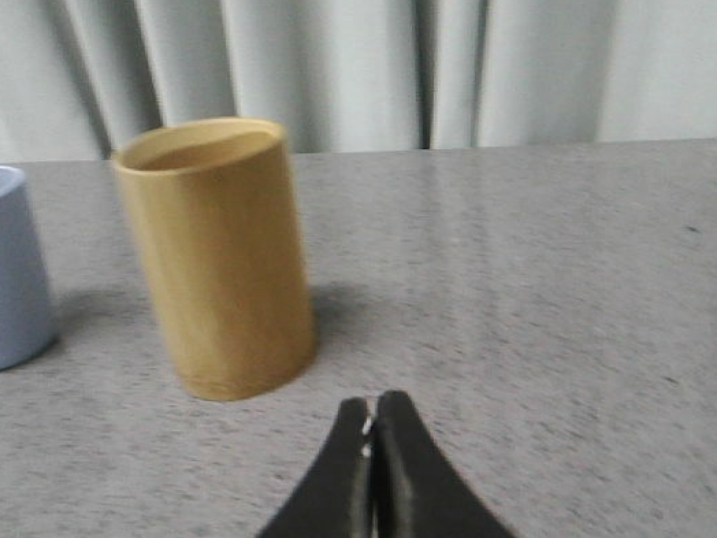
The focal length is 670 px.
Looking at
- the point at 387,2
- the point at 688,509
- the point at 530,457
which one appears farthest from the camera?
the point at 387,2

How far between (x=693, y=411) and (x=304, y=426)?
18.1 centimetres

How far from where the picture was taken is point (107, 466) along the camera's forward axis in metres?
0.321

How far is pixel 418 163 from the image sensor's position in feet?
2.085

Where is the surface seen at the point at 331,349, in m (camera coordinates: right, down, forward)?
(-0.015, 0.046, 0.382)

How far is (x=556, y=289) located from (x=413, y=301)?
8.8 centimetres

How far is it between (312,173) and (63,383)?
324 millimetres

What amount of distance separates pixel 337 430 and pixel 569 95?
61.2cm

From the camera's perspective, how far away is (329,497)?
8.1cm

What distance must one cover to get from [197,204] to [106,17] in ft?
1.583

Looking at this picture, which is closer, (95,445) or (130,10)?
(95,445)

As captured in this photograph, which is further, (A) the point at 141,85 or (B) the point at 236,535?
(A) the point at 141,85

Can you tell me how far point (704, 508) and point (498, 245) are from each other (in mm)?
241

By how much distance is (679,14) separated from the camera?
1.908 ft

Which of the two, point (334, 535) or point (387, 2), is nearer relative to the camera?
point (334, 535)

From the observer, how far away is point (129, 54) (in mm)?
711

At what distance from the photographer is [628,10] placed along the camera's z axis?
0.602m

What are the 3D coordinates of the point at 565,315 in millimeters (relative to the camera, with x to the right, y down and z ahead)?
(120, 27, 388)

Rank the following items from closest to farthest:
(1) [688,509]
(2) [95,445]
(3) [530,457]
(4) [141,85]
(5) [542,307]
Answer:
(1) [688,509] < (3) [530,457] < (2) [95,445] < (5) [542,307] < (4) [141,85]

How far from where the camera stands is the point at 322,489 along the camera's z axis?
0.083 m

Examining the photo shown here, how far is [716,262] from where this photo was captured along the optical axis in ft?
1.385

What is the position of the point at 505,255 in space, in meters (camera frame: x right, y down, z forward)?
(0.101, -0.009, 0.461)

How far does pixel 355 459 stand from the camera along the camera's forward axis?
0.090 meters
